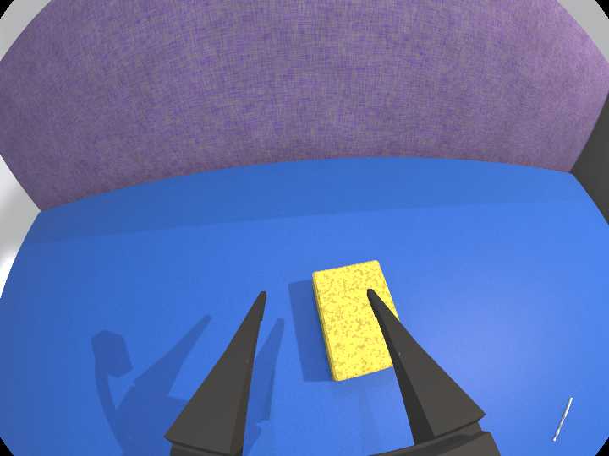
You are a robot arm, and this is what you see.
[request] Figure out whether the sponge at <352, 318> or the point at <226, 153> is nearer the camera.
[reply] the sponge at <352, 318>
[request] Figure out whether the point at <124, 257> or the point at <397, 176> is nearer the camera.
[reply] the point at <124, 257>
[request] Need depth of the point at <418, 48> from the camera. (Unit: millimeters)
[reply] around 234 millimeters
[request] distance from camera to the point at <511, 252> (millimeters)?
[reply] around 243 millimeters
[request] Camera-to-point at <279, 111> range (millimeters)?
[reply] around 317 millimeters
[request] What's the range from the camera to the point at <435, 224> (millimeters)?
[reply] around 281 millimeters
